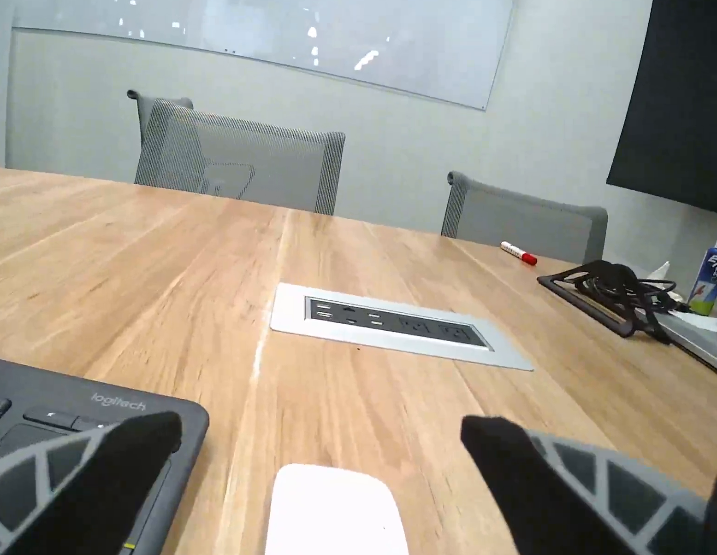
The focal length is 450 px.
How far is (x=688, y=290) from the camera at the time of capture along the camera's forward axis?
109.5cm

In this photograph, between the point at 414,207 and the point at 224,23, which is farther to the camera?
the point at 414,207

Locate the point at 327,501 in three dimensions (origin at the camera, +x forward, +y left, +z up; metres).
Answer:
(0.188, 0.013, -0.098)

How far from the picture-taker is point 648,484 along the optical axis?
70mm

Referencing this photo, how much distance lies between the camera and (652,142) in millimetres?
1140

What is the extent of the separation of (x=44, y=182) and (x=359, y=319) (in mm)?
665

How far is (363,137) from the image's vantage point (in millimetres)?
2641

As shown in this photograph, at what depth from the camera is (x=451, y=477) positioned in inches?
9.74

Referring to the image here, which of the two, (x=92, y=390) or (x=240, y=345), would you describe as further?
(x=240, y=345)

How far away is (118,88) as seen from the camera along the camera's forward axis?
7.895 ft

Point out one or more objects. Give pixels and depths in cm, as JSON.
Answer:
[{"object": "wooden table", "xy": [133, 262], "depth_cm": 45.1}]

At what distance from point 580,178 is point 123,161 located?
2407 mm

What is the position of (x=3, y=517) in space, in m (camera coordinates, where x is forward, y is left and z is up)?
(0.057, 0.056, -0.038)

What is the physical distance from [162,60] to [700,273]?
2.65 metres

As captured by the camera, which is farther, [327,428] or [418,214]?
[418,214]

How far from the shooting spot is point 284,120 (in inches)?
100.86

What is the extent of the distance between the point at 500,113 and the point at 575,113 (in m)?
0.74

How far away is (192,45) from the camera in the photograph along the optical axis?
2.38 meters
